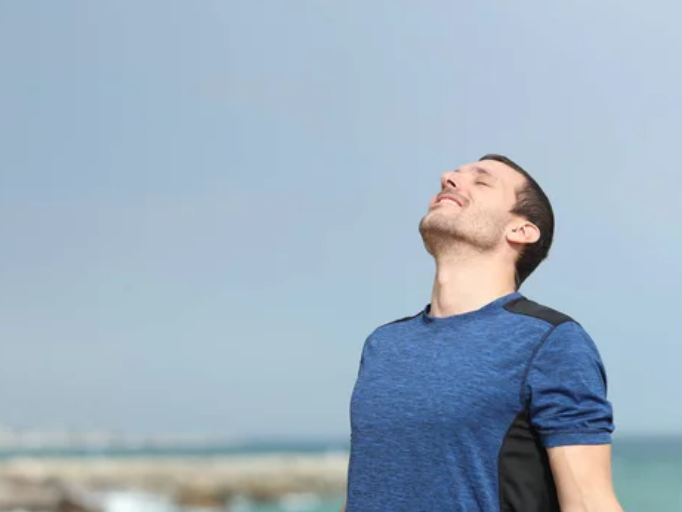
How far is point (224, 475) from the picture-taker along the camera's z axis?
128 ft

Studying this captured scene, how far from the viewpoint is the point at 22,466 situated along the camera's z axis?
42348 mm

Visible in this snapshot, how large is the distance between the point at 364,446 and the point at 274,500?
36615 mm

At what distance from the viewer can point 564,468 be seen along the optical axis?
2.05 metres

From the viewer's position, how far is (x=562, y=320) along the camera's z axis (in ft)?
7.17

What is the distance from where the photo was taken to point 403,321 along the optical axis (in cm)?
248

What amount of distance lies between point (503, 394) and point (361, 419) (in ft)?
1.06

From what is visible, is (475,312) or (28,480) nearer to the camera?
(475,312)

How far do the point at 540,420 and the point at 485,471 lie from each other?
0.44 feet

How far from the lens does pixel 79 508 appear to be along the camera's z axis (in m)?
29.9

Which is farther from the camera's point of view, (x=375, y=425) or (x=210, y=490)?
(x=210, y=490)

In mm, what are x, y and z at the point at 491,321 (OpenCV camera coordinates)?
(292, 127, 2240)

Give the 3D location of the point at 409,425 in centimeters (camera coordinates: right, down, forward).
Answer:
(13, 32, 218)

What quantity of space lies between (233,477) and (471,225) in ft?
124

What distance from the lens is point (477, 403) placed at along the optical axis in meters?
2.11

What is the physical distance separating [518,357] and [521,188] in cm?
43

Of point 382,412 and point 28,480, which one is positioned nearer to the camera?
point 382,412

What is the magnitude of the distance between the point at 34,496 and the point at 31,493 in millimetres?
176

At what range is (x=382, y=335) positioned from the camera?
2.48m

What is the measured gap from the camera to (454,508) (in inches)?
83.0

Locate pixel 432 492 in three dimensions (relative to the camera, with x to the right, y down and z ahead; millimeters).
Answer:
(170, 436, 2136)
